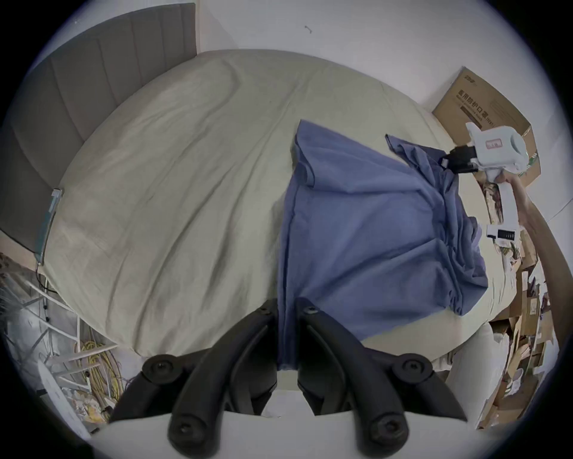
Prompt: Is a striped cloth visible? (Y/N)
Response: N

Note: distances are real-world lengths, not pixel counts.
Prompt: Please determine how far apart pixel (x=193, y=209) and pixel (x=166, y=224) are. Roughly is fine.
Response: About 34 millimetres

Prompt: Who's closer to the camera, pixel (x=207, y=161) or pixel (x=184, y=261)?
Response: Pixel (x=184, y=261)

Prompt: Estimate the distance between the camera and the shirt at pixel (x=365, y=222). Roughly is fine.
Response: About 185 millimetres

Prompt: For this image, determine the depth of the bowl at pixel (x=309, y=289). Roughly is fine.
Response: Bowl not visible

